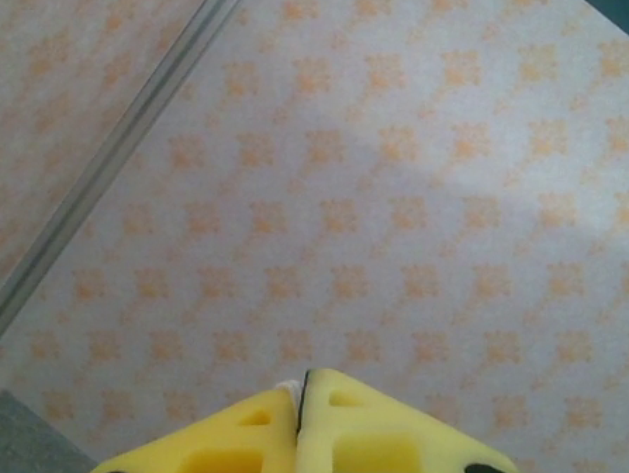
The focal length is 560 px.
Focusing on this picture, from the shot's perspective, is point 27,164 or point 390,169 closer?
point 27,164

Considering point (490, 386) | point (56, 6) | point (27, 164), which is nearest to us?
point (56, 6)

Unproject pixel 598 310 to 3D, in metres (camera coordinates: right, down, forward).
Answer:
(0.372, 0.096, 0.745)

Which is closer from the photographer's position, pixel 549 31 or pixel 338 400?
pixel 338 400

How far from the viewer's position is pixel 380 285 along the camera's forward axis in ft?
2.495

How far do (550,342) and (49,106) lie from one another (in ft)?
2.217

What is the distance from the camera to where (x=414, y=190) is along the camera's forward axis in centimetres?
73.0

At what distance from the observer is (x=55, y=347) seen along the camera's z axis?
0.818 m

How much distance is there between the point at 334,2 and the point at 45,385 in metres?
0.693

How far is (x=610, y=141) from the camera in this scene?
697 mm

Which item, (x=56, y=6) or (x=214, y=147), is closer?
(x=56, y=6)

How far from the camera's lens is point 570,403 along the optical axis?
2.544 ft

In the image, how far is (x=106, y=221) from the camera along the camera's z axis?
2.530ft

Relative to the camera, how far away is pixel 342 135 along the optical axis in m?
0.722

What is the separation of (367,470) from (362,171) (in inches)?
26.27

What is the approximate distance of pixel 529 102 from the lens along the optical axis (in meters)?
0.695

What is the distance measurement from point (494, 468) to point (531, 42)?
2.341ft

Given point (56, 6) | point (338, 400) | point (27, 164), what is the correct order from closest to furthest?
point (338, 400) < point (56, 6) < point (27, 164)

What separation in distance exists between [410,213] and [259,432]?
2.222ft

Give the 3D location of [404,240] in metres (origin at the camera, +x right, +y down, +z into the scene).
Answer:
(0.119, 0.004, 0.745)

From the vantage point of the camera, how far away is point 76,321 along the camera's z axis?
0.807 metres

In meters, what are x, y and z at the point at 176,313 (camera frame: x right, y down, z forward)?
(-0.198, 0.109, 0.793)

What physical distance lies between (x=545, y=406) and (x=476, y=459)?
2.613 ft
